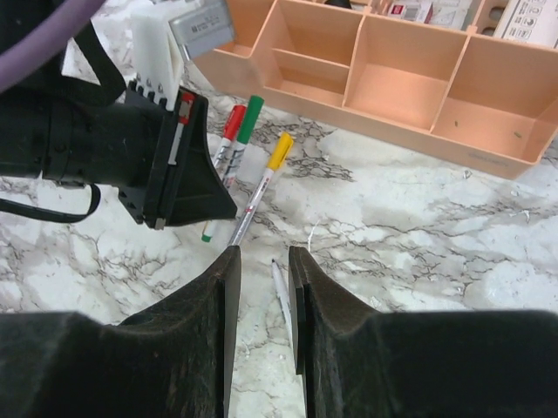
- Is the straight-line distance between the gripper's fingertips and the yellow-capped pen at x=285, y=143 at most 140 millimetres?
[a] No
[b] Yes
- [a]
- As seen in the frame, on which horizontal side of the green cap at x=256, y=102 are the fingertips?
[a] left
[b] right
- [b]
- Compared with the green cap at x=256, y=102, is the organizer at x=466, y=97 further right or left in the photo?
[a] right
[b] left
- [a]
- From the yellow-capped pen at x=285, y=143 to the red-capped pen at x=231, y=119: what is the 3D move in camera-relative left/right, up/down and forward/back?
[a] left 58 millimetres, down 30 millimetres and forward 20 millimetres
[b] right 58 millimetres, down 30 millimetres and forward 20 millimetres
[c] right 58 millimetres, up 30 millimetres and forward 20 millimetres
[d] left 58 millimetres, up 30 millimetres and forward 20 millimetres
- [d]
- Is the gripper's fingertip position short of the green cap at x=256, y=102 after moving 300 millimetres forward?
[a] No
[b] Yes
- [a]
